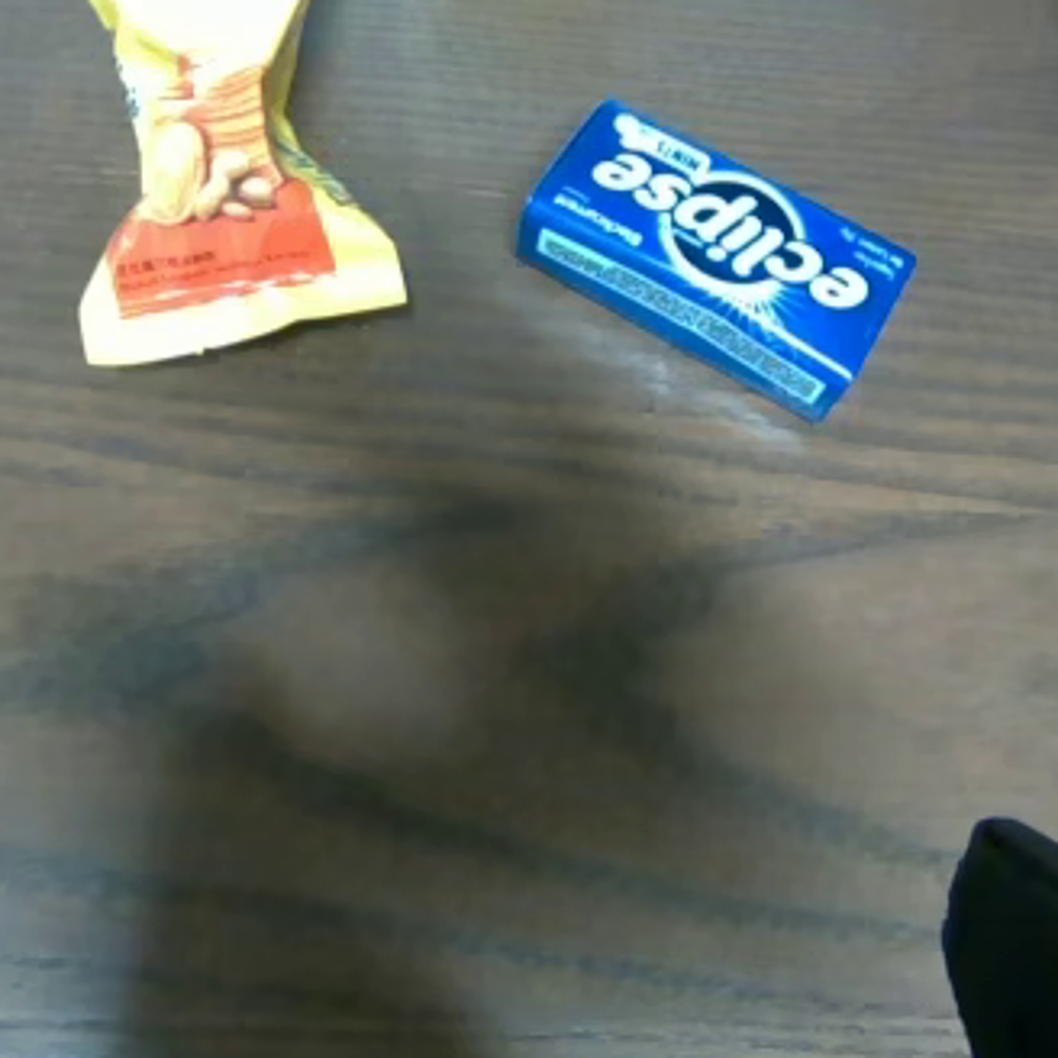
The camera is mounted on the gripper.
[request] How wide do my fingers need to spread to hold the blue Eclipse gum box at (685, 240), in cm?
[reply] ~3.8 cm
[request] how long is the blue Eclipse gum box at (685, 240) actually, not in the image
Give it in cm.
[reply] ~7.6 cm
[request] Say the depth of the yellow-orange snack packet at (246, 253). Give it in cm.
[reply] ~21.0 cm
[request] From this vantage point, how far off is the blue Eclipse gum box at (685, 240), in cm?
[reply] ~21.5 cm
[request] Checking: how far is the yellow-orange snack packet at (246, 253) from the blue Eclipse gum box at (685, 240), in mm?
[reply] ~89 mm
